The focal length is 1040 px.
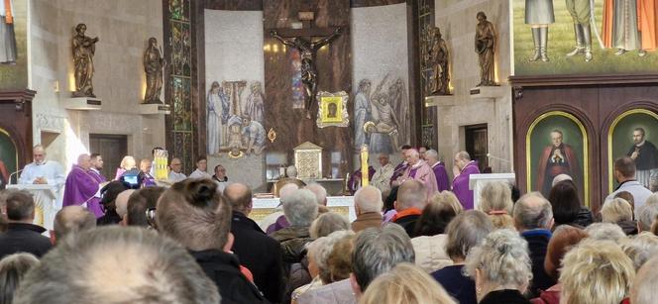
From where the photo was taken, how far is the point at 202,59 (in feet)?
83.6

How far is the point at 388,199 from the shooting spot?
1129cm

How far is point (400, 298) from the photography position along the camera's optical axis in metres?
2.61

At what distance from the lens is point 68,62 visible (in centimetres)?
2097

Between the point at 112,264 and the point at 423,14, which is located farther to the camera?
the point at 423,14

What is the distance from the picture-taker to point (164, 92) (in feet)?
78.4

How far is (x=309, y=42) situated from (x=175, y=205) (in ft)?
71.7

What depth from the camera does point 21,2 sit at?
1909 cm

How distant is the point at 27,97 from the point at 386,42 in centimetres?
975

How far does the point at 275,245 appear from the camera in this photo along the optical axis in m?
6.14

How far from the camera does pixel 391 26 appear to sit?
25.4 meters

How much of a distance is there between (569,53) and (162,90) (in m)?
9.41

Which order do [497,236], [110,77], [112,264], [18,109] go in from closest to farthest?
[112,264]
[497,236]
[18,109]
[110,77]

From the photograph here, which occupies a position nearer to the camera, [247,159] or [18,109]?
[18,109]

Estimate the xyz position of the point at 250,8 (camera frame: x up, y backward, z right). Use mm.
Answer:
(3611, -26016, -1980)

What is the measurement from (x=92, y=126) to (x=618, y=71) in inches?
419

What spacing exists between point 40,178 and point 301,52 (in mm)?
10236

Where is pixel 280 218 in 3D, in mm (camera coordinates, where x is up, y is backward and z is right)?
(-575, -8961, -416)

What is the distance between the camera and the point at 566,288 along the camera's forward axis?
4016 millimetres

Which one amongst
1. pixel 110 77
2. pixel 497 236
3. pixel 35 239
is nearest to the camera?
pixel 497 236

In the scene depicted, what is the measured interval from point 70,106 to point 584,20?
33.2 ft

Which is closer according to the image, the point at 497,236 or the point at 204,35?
the point at 497,236

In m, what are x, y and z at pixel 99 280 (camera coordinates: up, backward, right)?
(-0.17, -1.39, -0.31)
